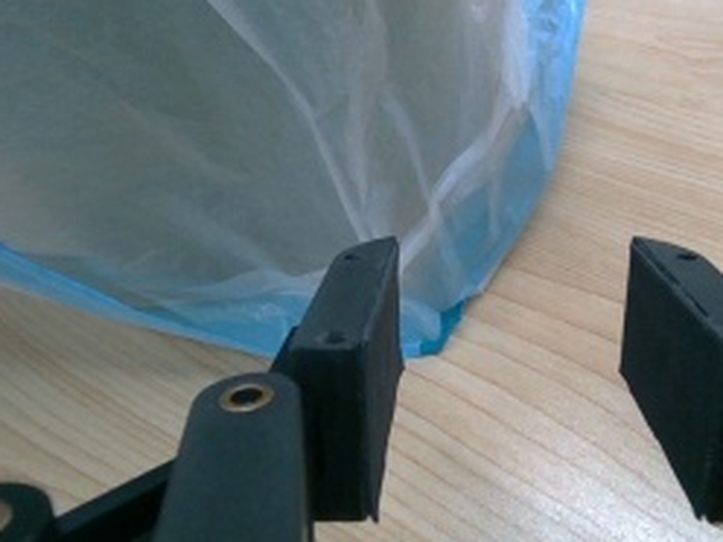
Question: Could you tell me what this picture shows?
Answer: An open black gripper is above a pale surface with wood grain, near a wrinkled, translucent sheet-like item with a blue edge.

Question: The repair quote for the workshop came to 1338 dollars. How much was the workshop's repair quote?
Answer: The repair quote was 1338 dollars.

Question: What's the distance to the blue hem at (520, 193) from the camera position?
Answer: ~202 mm

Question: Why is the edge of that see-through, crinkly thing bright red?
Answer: Its edge is actually blue, not red.

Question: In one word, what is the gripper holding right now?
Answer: Nothing

